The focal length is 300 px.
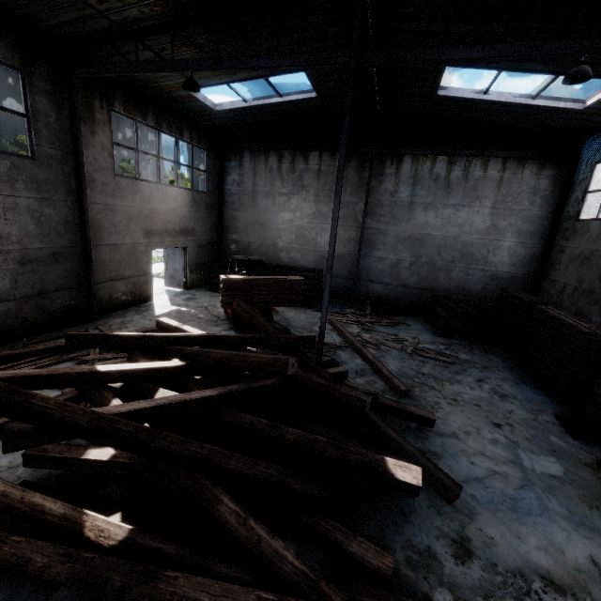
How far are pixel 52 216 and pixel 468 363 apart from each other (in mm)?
13227

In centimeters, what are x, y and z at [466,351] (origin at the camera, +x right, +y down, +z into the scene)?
(580, 179, 1052)

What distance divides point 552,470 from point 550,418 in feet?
6.89

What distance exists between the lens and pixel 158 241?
12727 mm

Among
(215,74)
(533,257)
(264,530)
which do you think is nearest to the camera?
(264,530)

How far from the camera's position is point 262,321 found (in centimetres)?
641

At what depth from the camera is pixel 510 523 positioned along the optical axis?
429cm

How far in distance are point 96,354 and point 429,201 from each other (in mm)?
14054

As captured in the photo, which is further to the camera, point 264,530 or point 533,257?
point 533,257

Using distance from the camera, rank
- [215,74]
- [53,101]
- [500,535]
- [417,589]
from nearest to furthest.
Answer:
[417,589], [500,535], [53,101], [215,74]

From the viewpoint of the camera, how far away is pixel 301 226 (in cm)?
1573

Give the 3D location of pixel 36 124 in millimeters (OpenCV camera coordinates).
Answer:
(-6945, -4626, 7895)

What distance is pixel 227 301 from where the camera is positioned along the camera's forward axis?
9.12 meters

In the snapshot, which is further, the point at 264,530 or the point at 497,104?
the point at 497,104

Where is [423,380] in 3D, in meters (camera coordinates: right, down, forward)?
(3.36, 2.19, 8.19)

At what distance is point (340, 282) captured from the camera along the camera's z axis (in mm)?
15805

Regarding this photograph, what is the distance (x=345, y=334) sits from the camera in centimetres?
1048

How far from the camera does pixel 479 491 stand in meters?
4.79

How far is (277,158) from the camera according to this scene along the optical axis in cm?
1530

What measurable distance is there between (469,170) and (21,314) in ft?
55.5

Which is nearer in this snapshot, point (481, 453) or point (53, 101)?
point (481, 453)

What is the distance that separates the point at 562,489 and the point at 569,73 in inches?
286

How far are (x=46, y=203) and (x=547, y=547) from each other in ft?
42.0
